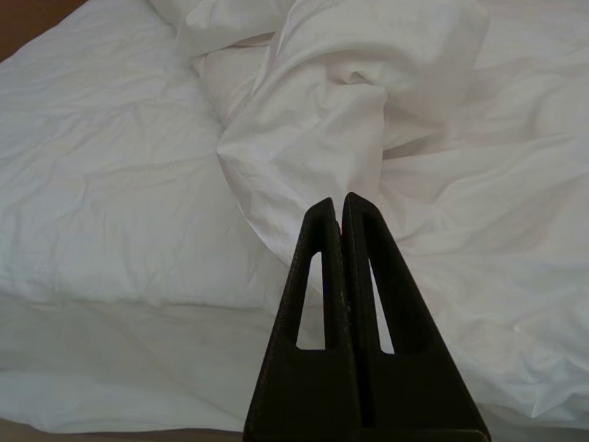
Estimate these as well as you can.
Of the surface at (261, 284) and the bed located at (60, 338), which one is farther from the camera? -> bed located at (60, 338)
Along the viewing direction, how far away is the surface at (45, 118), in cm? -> 61.5
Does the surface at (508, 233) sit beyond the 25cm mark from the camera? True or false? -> True.
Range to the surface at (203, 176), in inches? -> 19.7
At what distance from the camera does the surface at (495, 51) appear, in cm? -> 63.5
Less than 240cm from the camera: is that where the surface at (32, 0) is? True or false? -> True.
